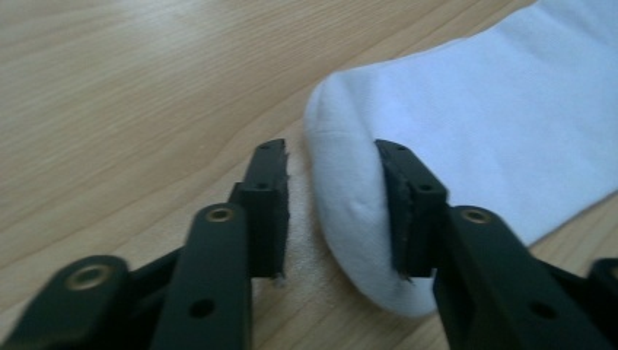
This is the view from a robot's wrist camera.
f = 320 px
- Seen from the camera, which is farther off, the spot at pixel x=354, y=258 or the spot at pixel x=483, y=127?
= spot at pixel x=483, y=127
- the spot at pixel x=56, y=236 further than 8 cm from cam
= yes
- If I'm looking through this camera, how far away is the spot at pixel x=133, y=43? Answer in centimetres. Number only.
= 14.3
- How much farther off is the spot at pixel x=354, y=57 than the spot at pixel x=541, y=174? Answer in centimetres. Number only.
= 2.1
